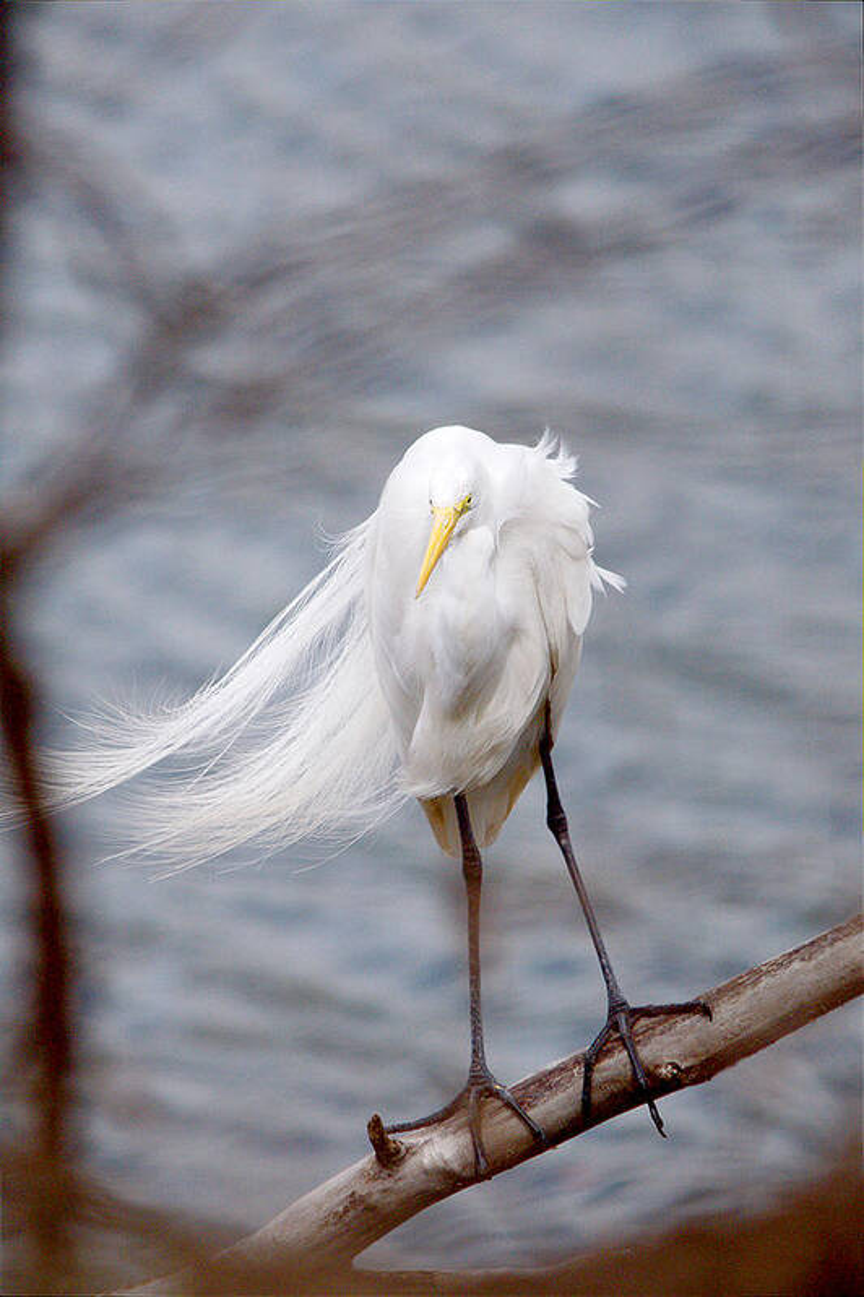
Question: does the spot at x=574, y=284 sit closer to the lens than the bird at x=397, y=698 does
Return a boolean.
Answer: True

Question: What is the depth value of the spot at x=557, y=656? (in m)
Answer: Around 2.031 meters.

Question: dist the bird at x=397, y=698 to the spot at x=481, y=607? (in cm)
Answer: About 17.8 centimeters.

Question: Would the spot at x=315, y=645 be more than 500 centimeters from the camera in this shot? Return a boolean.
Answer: False

